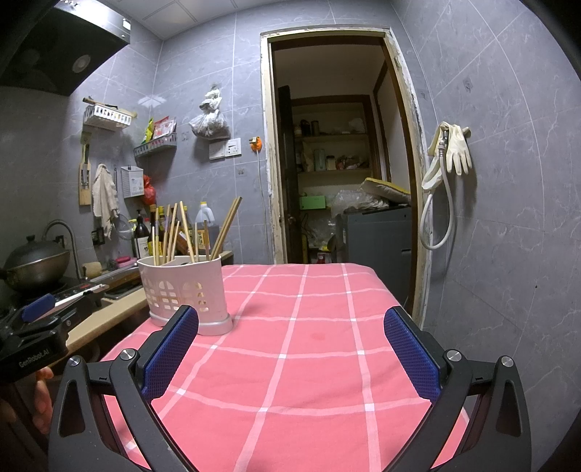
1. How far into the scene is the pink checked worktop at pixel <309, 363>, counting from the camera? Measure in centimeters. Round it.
The estimated depth of the pink checked worktop at pixel <309, 363> from the camera is 26cm.
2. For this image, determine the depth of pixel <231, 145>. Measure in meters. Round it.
Pixel <231, 145> has a depth from the camera of 0.99m.
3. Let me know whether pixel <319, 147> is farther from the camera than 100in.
No.
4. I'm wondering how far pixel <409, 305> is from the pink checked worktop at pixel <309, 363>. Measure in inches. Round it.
The Euclidean distance from the pink checked worktop at pixel <309, 363> to pixel <409, 305> measures 43in.
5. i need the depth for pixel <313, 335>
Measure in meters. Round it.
The range from the camera to pixel <313, 335> is 0.33m.
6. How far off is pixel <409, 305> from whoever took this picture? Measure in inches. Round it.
From where the picture was taken, pixel <409, 305> is about 44in away.
